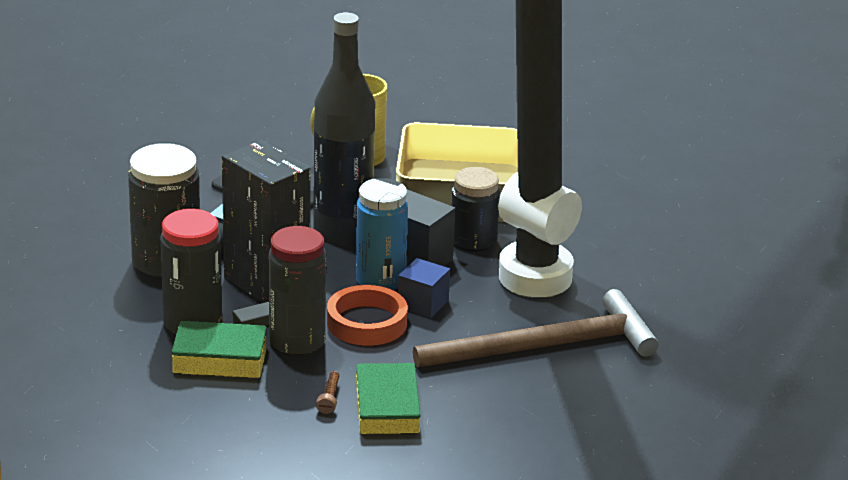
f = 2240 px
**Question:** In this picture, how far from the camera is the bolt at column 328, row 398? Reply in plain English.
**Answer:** Depth: 2.52 meters.

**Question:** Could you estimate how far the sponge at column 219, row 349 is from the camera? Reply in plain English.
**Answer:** The camera is 2.58 meters from the sponge at column 219, row 349.

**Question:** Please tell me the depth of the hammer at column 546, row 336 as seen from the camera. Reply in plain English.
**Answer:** Approximately 2.65 meters.

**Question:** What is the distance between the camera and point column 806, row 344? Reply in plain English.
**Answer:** Around 2.69 meters.

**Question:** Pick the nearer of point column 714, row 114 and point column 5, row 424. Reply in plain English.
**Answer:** Closer: point column 5, row 424

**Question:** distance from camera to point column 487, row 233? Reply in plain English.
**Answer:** I'd estimate 2.83 meters.

